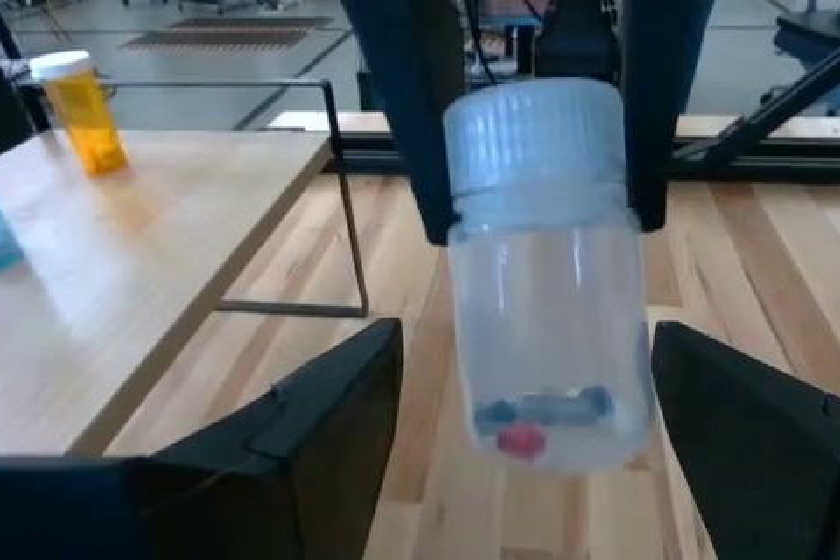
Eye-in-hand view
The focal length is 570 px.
- Is the yellowish bottle on the right-hand or left-hand side of the cap at (531, 130) in this picture?
- left
- Measured from the camera, is the yellowish bottle closer or farther than the cap at (531, 130)?
- farther
